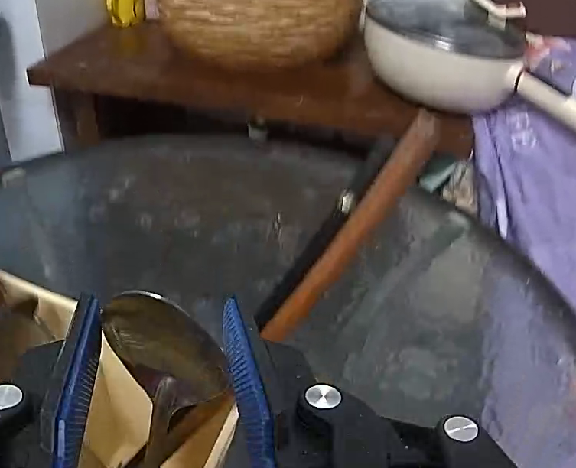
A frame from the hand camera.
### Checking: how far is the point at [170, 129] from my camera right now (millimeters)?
1024 millimeters.

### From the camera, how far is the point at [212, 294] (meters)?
0.400 meters.

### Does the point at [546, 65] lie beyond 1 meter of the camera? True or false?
False.

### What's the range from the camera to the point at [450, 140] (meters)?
0.685 meters.

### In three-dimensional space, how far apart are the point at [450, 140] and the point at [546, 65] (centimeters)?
21.2 centimeters.

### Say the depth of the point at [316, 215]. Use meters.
0.498 meters.

